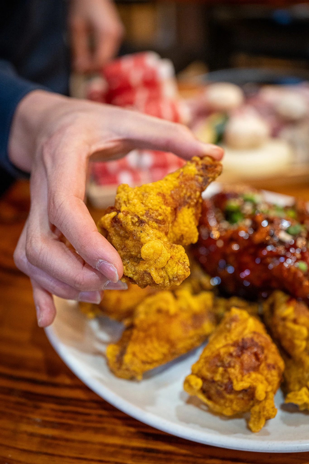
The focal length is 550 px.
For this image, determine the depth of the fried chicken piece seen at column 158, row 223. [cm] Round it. Approximately 31 centimetres.
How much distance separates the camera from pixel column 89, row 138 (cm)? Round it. Approximately 35 centimetres.
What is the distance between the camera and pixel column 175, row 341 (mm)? Somewhere near 358 millimetres.
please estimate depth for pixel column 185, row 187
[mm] Roughly 333 millimetres from the viewpoint.
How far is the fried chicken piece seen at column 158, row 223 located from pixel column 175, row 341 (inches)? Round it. 4 inches or so.
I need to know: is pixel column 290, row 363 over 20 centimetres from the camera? Yep
